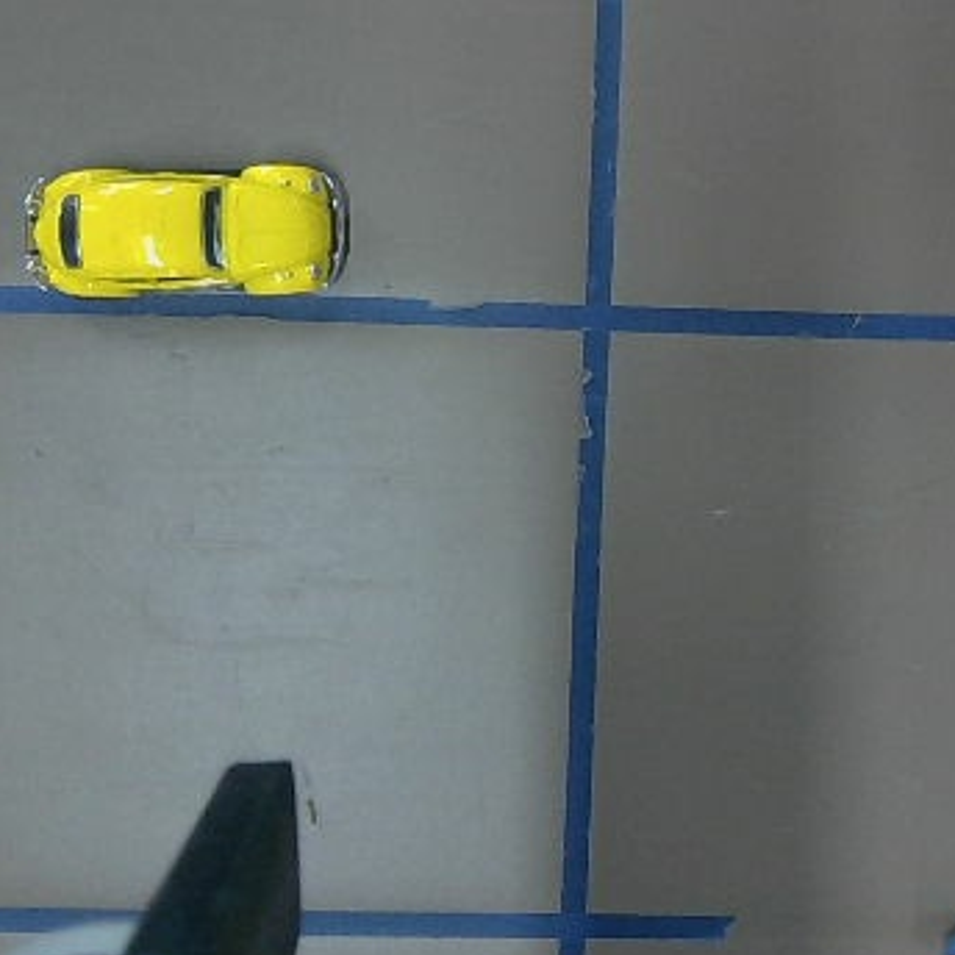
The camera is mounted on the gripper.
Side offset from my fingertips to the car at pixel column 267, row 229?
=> left: 126 mm
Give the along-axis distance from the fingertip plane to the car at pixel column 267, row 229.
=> 306 mm
